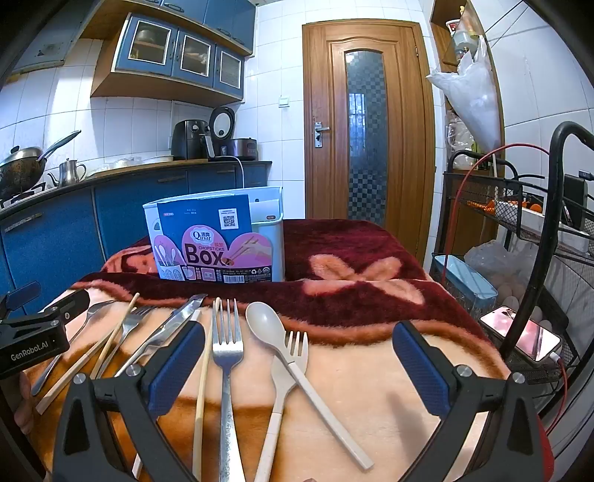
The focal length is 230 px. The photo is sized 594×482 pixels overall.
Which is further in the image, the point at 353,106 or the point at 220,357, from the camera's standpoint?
the point at 353,106

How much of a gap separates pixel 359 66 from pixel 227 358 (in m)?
1.677

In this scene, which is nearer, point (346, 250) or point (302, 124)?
point (346, 250)

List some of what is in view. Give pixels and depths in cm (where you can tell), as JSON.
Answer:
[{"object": "steel fork", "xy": [226, 352], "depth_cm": 16.3}, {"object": "black wire rack", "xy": [538, 237]}, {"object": "wooden door", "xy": [367, 122], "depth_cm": 121.3}, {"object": "beige plastic spoon", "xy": [266, 326], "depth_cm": 18.4}, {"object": "beige plastic fork", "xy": [294, 351], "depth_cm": 16.8}, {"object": "phone", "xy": [537, 340]}]

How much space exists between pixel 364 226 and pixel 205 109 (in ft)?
5.486

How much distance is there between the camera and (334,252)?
0.356 metres

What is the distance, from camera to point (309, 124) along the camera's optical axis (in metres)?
1.327

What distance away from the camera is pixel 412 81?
0.986 meters

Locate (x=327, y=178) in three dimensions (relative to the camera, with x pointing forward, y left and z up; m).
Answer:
(1.436, -0.197, 0.519)

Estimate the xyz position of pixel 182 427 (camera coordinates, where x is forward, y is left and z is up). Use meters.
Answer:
(0.096, 0.070, -0.104)

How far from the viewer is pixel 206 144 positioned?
1.096 meters

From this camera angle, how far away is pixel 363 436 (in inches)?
3.78

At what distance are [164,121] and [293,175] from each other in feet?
3.298

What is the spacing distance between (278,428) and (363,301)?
0.522 ft

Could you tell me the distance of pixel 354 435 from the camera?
98mm

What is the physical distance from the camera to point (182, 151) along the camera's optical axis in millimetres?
1070

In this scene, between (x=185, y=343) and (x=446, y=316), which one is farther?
(x=446, y=316)

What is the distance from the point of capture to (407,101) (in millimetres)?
1060
